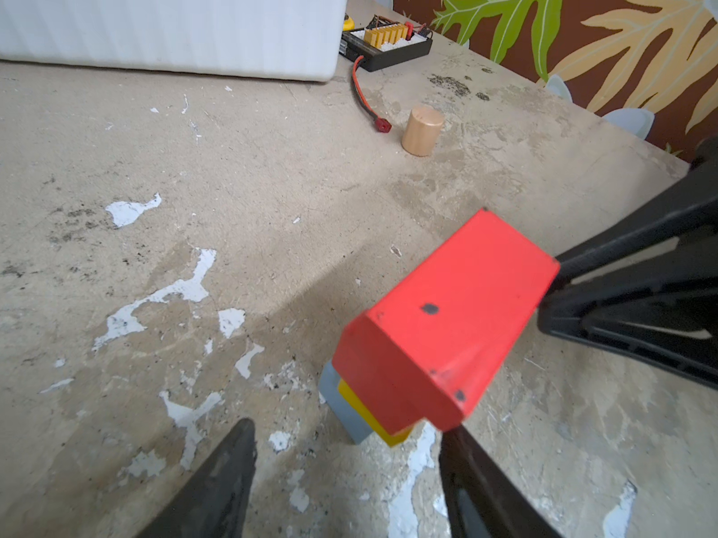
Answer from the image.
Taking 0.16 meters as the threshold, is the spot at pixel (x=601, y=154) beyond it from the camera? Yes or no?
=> Yes
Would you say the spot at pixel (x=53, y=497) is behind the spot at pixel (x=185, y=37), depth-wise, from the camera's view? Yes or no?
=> No
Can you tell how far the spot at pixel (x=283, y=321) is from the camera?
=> 0.161 meters from the camera.
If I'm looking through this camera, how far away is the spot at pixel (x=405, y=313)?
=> That's 0.072 meters.
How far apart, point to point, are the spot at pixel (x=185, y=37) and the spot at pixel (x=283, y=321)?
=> I'd say 0.254 meters.
